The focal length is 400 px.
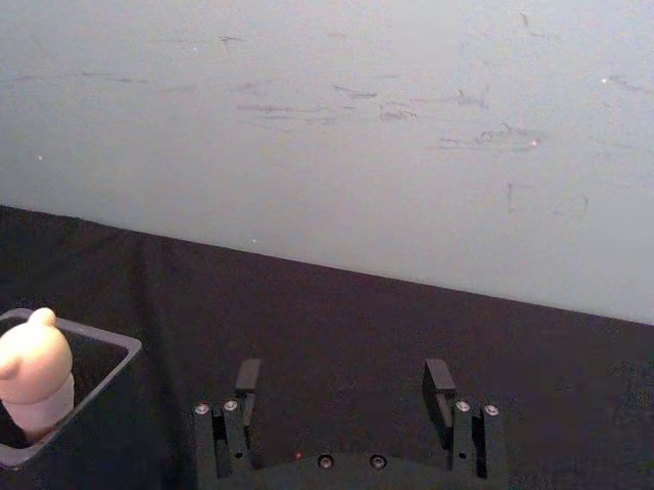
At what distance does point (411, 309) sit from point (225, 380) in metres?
0.178

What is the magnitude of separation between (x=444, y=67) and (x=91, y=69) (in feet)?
1.169

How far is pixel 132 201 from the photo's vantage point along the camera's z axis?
19.04 inches

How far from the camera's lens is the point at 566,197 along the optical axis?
348 mm

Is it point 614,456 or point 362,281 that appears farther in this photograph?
point 362,281

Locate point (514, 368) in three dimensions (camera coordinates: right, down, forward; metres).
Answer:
(0.150, 0.098, 0.317)

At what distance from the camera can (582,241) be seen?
0.361 meters

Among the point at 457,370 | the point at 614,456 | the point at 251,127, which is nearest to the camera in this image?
the point at 614,456

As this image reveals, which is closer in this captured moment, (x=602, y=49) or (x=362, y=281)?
(x=602, y=49)

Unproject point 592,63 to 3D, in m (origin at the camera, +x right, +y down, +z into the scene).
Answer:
(0.201, -0.137, 0.299)

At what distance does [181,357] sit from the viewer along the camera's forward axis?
0.314m

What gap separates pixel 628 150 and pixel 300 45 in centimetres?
28.4

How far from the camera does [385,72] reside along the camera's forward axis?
342mm

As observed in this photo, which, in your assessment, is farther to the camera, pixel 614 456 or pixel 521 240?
pixel 521 240

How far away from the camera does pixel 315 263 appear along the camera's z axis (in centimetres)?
45.2

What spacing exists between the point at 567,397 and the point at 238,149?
36.1 centimetres

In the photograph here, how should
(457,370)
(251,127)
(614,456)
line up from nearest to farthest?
(614,456)
(457,370)
(251,127)

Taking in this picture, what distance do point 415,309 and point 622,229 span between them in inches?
7.57

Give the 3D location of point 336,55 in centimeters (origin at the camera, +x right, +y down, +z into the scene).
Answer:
(1.0, -16.4, 34.7)

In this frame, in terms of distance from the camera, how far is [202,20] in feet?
1.195

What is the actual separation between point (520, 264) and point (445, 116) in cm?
16.1

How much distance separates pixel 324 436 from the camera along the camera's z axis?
10.21 inches

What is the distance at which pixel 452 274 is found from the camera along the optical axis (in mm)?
411
